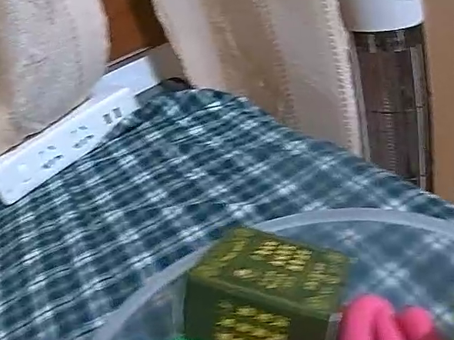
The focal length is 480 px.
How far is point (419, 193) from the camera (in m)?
0.279
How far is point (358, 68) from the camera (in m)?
0.538
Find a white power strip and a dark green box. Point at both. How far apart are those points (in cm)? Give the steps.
White power strip: pixel (51, 151), depth ~ 48.9 cm
Dark green box: pixel (265, 297), depth ~ 18.5 cm
Difference in the image plane ~ 19.9 cm
Depth difference = 48.9 - 18.5 = 30.4 cm
Straight-line distance = sqrt(difference in the image plane**2 + depth difference**2) = sqrt(19.9**2 + 30.4**2) = 36.3 cm
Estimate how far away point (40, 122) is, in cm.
47.3
